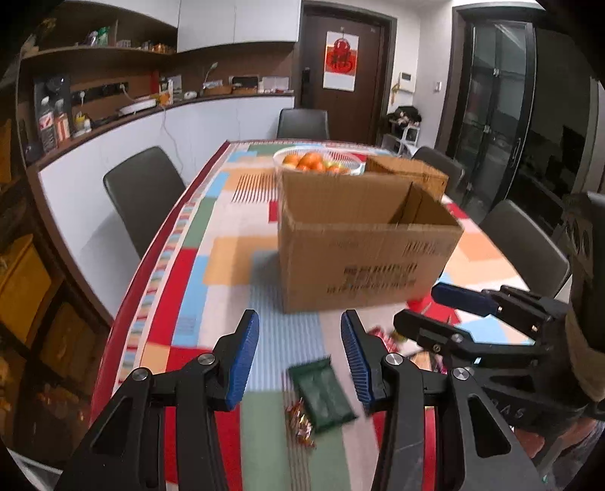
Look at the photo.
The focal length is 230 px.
> Is it more than 23 cm from the camera to the multicolour patchwork tablecloth seen at column 227, row 241? (yes/no)
Yes.
> Tell me the distance from the viewpoint to the spot at column 350, row 438.
19.2 cm.
> How far from the camera would you say the spot at column 316, row 136 is?
156.4 cm.
> Along the viewing direction, how far away is the spot at column 411, row 277?
29.1 cm.
> From the camera, how far is the spot at column 223, row 159?
82.6 cm.
> Calculate the distance from the spot at column 350, row 438 to the multicolour patchwork tablecloth seen at column 227, row 241.
38.6 cm.
